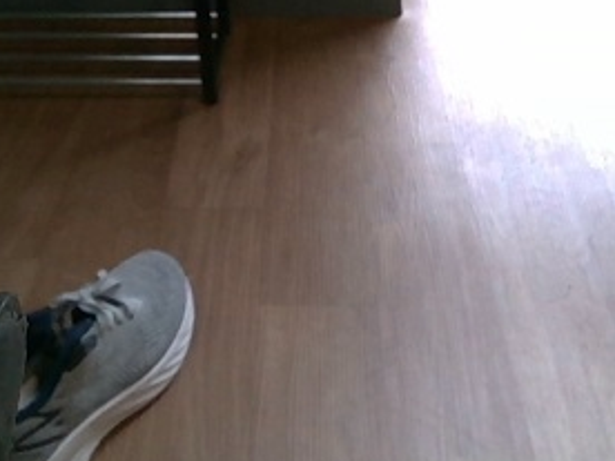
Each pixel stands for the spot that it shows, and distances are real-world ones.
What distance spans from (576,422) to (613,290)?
159 millimetres

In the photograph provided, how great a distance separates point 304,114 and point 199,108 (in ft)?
0.421

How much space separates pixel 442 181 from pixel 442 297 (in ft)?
0.583

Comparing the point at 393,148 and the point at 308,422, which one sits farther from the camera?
the point at 393,148

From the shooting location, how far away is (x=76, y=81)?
3.555 feet

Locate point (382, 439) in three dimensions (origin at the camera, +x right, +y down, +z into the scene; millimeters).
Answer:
(57, 158, 697)

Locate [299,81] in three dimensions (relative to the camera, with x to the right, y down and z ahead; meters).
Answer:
(-0.010, -0.191, 1.119)

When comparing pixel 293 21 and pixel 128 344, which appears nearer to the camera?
pixel 128 344

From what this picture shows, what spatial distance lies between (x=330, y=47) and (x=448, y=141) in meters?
0.266

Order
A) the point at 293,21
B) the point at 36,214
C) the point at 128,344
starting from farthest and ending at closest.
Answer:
1. the point at 293,21
2. the point at 36,214
3. the point at 128,344

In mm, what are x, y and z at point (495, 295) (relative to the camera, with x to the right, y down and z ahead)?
(171, 57, 816)

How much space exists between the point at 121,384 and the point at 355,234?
0.308m

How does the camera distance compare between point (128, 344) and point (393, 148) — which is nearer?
point (128, 344)

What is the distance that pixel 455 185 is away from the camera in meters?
0.941

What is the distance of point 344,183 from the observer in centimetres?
94.4

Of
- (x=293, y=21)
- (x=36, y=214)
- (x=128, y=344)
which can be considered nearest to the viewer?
(x=128, y=344)

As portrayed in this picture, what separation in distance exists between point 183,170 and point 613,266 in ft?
1.480

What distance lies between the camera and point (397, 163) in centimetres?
97.5

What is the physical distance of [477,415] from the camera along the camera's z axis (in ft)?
2.348

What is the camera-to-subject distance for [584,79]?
1120 mm

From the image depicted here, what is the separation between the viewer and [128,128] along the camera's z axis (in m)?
1.034

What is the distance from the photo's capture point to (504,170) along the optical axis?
3.160ft

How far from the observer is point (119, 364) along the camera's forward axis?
2.138 ft
